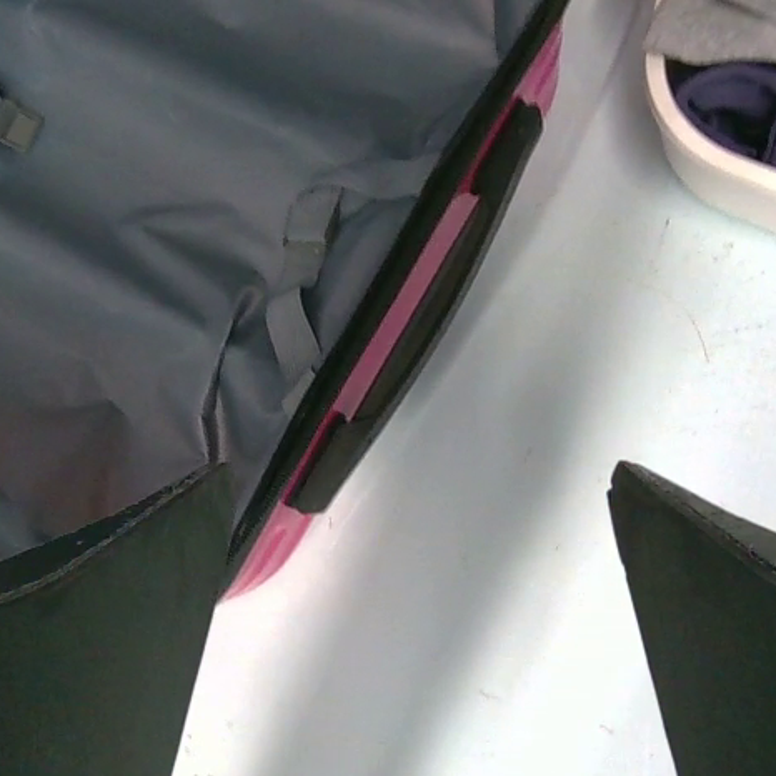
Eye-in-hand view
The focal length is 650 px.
(1) Along the line the hand is pointing, how far ahead of the fingertips does the towel at (756, 109) lie (metres)?
Solution: approx. 0.201 meters
(2) How far left or right of the fingertips is the towel at (756, 109) (metres)?
Solution: 0.148 meters right
